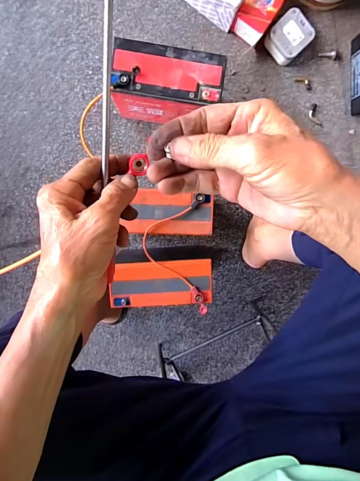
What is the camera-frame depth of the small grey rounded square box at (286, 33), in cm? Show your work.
Edges: (270, 54), (306, 18)
Real span across the line of sight: about 10.2 cm
Span in pixels = sqrt((306 - 270)^2 + (54 - 18)^2) = 51 px
Focal length: about 310 px
Distance = focal length * real span / span in pixels = 310 * 10.2 / 51 = 62.0 cm
